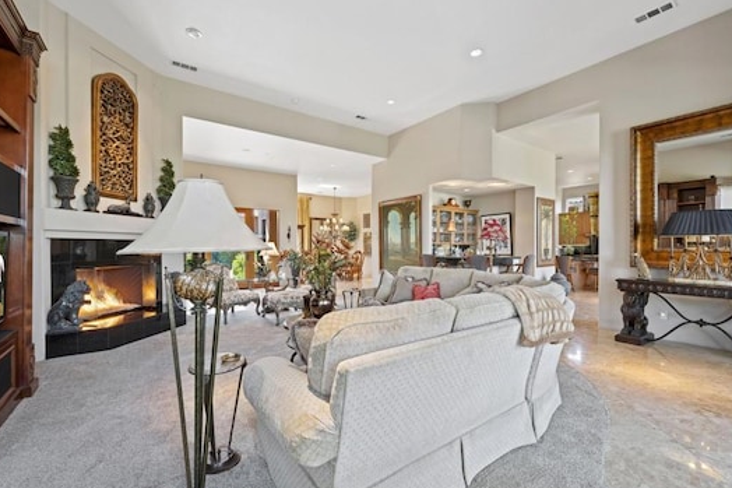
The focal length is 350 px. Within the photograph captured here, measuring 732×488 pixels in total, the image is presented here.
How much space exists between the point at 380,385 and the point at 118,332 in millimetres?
4152

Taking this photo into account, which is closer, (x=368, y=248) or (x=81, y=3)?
(x=81, y=3)

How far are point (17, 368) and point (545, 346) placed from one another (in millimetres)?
3849

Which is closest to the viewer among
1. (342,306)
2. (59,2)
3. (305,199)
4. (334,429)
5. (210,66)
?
(334,429)

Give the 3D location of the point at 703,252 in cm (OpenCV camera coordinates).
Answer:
(383, 10, 402)

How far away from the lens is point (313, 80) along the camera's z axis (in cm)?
566

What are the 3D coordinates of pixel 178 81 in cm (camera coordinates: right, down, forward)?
(-294, -254, 555)

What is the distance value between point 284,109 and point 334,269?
13.5ft

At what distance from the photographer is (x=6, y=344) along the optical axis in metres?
2.47

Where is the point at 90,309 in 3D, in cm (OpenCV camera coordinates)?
(-354, 84, 451)

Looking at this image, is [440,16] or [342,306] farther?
[342,306]

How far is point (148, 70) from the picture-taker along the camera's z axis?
5150mm

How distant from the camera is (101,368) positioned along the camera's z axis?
3425mm

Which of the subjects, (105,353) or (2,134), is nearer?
(2,134)

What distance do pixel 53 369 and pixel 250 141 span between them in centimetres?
474

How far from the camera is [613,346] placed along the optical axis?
162 inches

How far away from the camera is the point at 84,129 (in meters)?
4.15

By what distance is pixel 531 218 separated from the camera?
25.9 ft

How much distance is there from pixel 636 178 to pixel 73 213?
6.74m

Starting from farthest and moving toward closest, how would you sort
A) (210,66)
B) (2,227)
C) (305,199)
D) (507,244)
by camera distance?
1. (305,199)
2. (507,244)
3. (210,66)
4. (2,227)

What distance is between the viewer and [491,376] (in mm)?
1756

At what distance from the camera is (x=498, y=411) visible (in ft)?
6.27

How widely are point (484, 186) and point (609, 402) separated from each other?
5655mm
